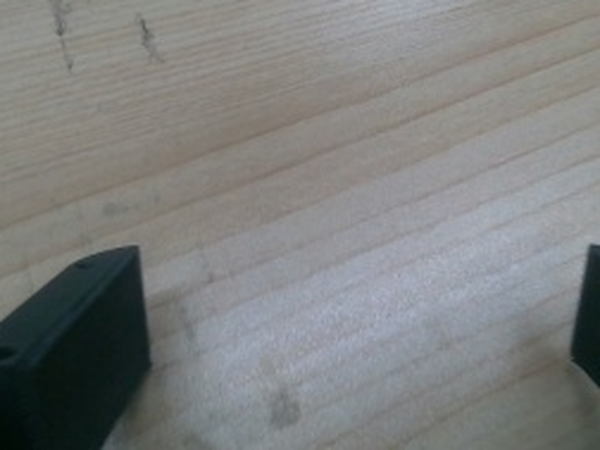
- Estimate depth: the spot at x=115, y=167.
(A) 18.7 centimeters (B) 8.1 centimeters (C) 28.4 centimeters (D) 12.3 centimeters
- (D)
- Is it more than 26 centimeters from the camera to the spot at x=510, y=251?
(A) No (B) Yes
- (A)
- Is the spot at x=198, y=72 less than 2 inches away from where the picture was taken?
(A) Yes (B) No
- (B)
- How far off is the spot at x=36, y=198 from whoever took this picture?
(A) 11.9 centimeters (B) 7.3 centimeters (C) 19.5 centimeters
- (A)
